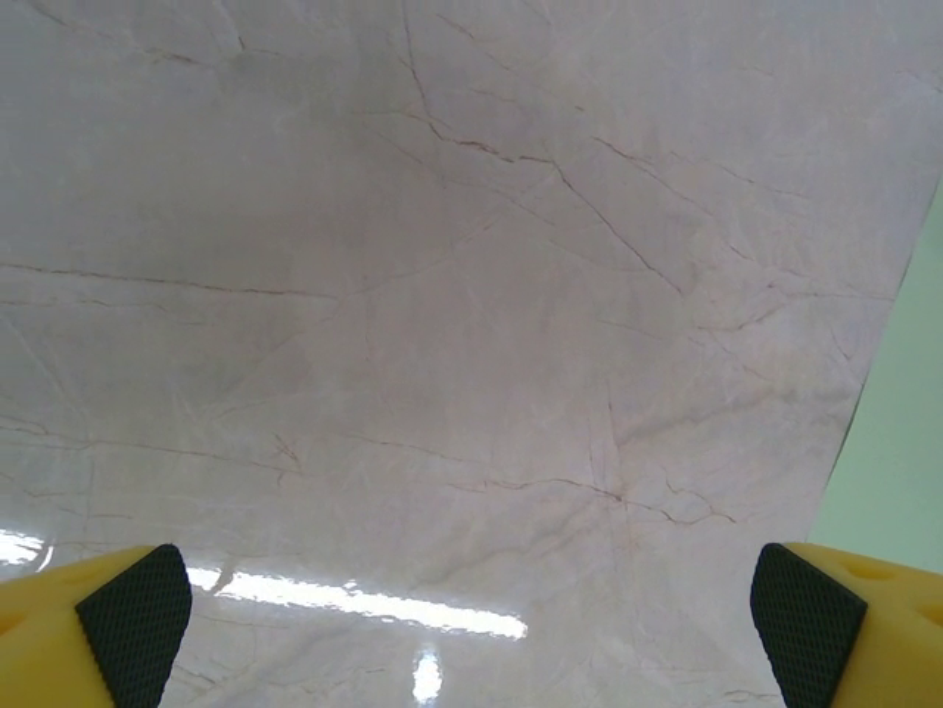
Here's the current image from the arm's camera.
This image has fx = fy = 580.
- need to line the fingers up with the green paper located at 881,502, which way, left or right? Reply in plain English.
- With respect to the fingers, the green paper located at 881,502 is located on the right.
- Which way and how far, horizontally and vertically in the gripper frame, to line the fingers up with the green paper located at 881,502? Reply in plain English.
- The alignment correction needed for the green paper located at 881,502 in the tool frame is 168 millimetres to the right and 82 millimetres down.
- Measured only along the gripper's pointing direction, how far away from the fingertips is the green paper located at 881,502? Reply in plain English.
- The remaining forward travel before the fingers are even with the green paper located at 881,502 is 113 millimetres.
